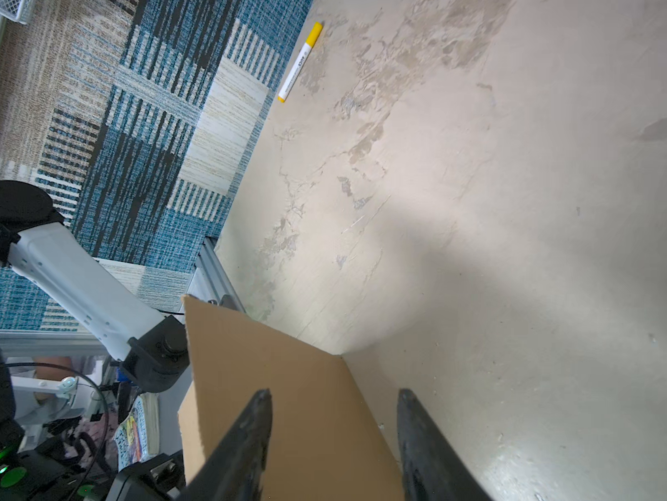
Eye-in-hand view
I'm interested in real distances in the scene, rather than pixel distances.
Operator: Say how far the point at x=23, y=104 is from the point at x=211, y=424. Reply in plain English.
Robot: About 62.0 cm.
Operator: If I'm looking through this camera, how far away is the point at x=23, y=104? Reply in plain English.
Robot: Roughly 44.8 cm from the viewpoint.
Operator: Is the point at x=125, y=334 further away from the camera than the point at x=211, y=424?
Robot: yes
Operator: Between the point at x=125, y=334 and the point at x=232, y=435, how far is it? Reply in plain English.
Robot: 39.1 cm or so.
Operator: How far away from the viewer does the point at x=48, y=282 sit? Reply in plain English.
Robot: Around 36.7 cm.
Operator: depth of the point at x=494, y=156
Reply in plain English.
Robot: Around 24.1 cm.
